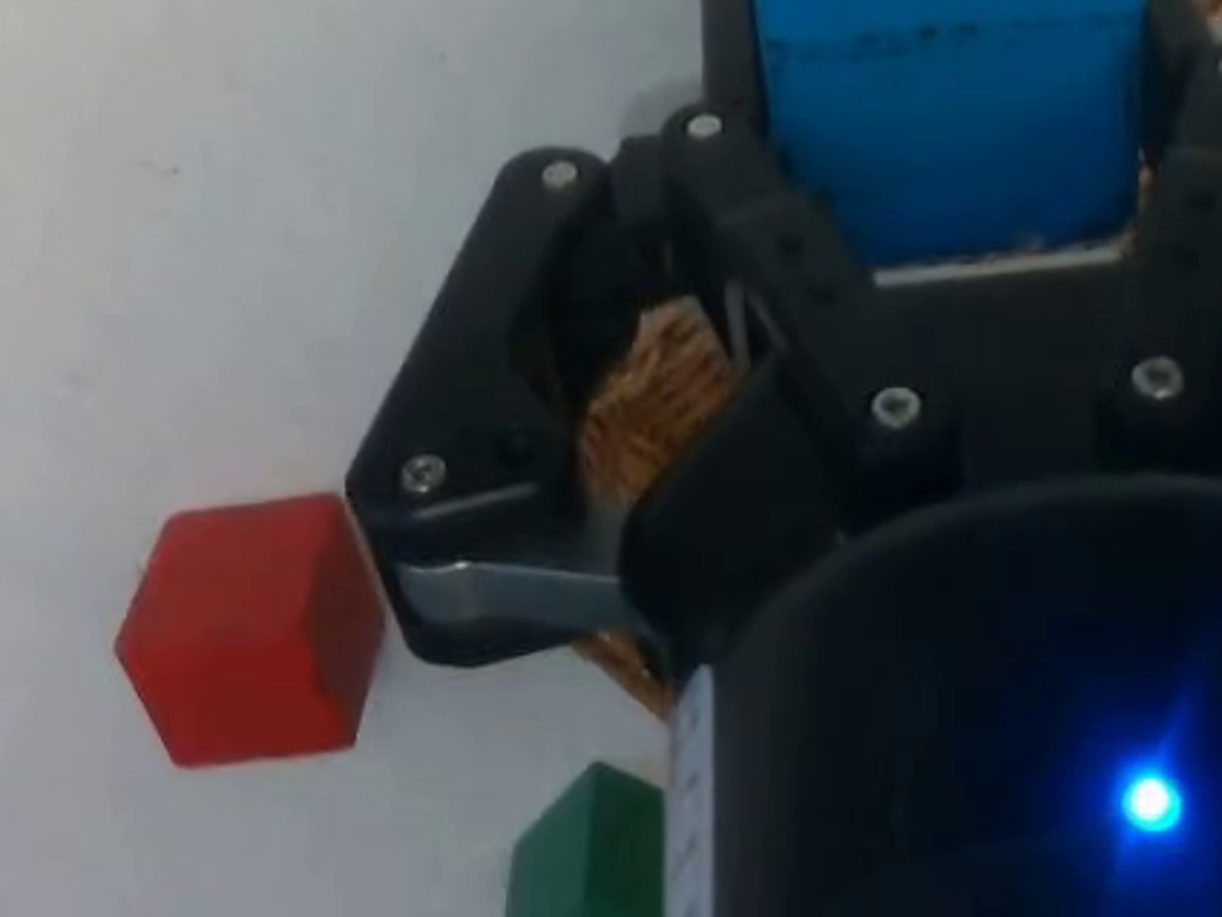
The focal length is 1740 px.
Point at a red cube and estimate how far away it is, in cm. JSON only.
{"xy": [251, 630], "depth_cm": 44.0}
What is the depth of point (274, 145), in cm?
41.7
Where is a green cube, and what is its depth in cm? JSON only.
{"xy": [596, 855], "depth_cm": 51.7}
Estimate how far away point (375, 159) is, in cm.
41.9
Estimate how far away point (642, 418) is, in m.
0.442
